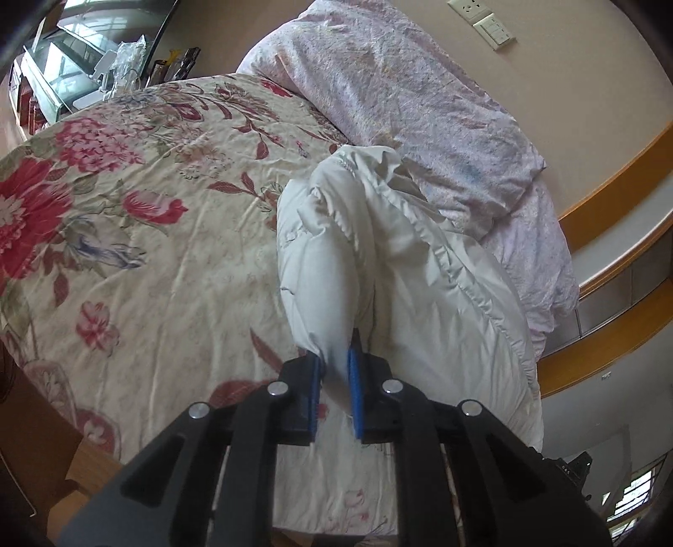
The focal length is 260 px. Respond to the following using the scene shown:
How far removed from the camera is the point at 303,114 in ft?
1.236

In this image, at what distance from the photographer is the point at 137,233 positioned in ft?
0.407

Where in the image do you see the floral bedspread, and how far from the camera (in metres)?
(147, 235), 0.129 metres

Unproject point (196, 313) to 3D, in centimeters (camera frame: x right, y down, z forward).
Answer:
(-8.0, 2.2, 13.3)

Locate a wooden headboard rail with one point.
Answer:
[622, 176]

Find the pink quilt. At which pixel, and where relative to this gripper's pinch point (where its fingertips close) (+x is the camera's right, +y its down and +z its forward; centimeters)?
[400,96], offset (12.7, -38.0, 27.2)

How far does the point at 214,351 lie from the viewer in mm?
130

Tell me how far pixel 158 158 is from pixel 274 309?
0.503 feet

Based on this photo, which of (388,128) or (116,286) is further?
(388,128)

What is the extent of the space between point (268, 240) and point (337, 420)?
0.145 m

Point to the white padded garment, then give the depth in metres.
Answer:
(403, 269), 0.176 metres

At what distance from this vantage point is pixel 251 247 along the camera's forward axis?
0.607 ft

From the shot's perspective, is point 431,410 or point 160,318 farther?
point 160,318

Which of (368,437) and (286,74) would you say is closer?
(368,437)

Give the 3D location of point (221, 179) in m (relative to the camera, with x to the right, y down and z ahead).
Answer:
(-0.096, -0.081, 0.193)

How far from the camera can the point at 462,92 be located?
1.275 feet

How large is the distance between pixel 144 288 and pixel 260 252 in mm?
91

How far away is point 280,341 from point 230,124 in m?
0.236

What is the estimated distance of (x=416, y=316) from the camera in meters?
0.172

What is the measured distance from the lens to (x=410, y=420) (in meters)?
0.062

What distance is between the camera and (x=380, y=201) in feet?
0.559
